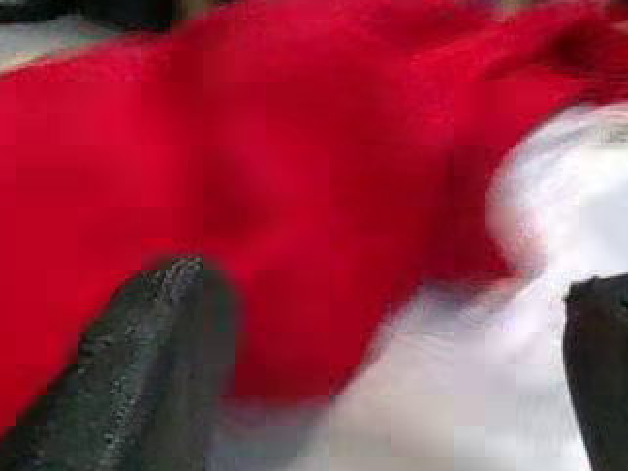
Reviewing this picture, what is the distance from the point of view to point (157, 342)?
7.8 centimetres

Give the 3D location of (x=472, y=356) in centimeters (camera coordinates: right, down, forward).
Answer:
(3.8, 2.9, 18.8)

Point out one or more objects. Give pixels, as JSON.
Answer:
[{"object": "red cloth", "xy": [96, 198]}]

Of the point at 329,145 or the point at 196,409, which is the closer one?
the point at 196,409

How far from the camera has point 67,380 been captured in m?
0.073

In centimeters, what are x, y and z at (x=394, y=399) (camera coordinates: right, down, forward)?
(1.8, 3.6, 17.6)

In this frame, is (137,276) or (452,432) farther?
(452,432)

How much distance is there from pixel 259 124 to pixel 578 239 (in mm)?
99

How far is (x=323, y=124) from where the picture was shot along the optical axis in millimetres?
216

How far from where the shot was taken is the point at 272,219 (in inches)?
7.42

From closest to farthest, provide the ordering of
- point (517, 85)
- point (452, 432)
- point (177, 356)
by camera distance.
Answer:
point (177, 356), point (452, 432), point (517, 85)

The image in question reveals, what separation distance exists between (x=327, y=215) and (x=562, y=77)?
0.163m

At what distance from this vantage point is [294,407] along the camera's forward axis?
6.89 inches

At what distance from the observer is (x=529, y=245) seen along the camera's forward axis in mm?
227

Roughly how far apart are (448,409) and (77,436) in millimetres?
124

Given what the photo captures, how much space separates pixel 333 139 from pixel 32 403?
0.150 meters

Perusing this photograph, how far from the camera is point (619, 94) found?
1.057ft

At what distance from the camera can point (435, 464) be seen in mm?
174
